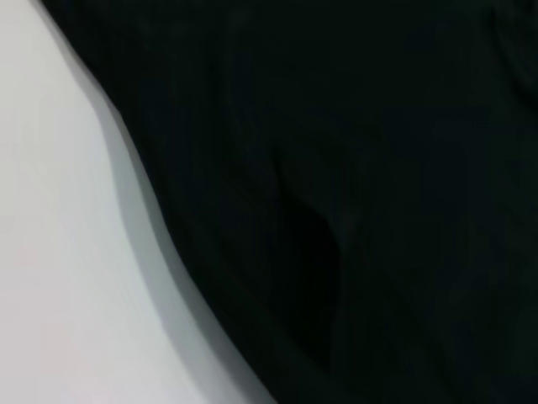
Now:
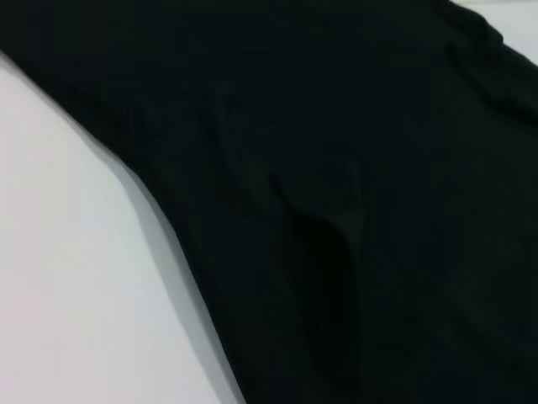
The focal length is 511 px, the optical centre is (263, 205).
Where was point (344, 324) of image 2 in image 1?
[315, 336]
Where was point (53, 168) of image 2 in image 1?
[22, 87]
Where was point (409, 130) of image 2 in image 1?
[428, 110]
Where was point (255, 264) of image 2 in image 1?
[234, 250]
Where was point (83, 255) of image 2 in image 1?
[42, 208]
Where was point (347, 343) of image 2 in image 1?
[314, 360]
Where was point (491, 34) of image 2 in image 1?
[535, 8]
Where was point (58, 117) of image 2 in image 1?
[38, 19]
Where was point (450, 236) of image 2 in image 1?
[442, 247]
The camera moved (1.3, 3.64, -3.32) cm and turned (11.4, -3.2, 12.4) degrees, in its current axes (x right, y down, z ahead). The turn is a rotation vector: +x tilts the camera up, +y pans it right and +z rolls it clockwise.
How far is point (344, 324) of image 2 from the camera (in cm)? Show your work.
In image 1: (315, 336)
Lens distortion: small
Corrected for the turn = (315, 336) rotated by (-11.4, 3.2, -12.4) degrees = (390, 434)
Shift in y = 434 − 324 = 110 px
Pixels from centre = 434 − 205 = 229 px
Depth = (focal length × move down − pixels from centre × move ahead) ÷ shift = (511 × 3.64 − 229 × (-3.32)) ÷ 110 = (1860.04 − (-760.28)) ÷ 110 = 2620.32 ÷ 110 = 23.8 cm
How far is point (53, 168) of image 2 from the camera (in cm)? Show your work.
In image 1: (22, 87)
Lens distortion: small
Corrected for the turn = (22, 87) rotated by (-11.4, 3.2, -12.4) degrees = (51, 240)
Shift in y = 240 − 168 = 72 px
Pixels from centre = 240 − 205 = 35 px
Depth = (focal length × move down − pixels from centre × move ahead) ÷ shift = (511 × 3.64 − 35 × (-3.32)) ÷ 72 = (1860.04 − (-116.2)) ÷ 72 = 1976.24 ÷ 72 = 27.4 cm
